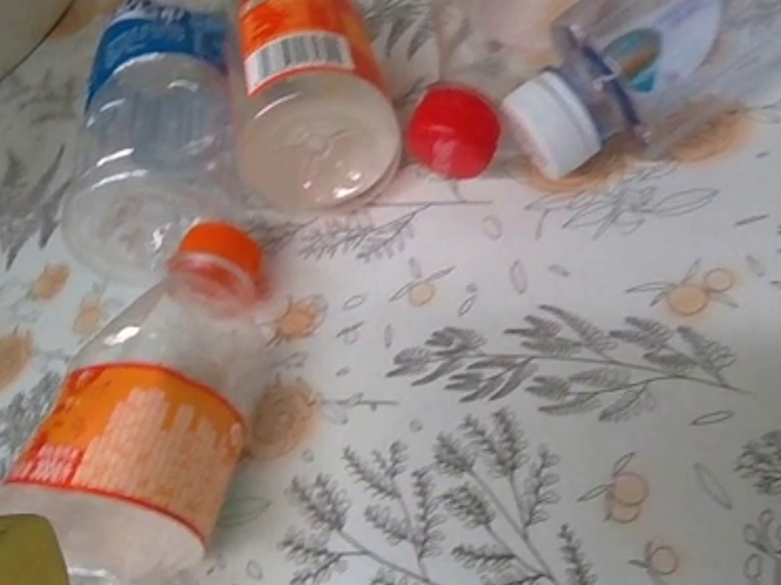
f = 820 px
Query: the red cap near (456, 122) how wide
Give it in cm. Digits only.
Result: 3.0
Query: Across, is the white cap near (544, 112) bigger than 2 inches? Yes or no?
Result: no
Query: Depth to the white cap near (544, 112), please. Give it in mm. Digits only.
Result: 255
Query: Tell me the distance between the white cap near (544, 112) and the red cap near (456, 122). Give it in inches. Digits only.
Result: 1.1
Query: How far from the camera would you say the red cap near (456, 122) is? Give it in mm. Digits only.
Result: 265
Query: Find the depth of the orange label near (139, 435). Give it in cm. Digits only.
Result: 22.8
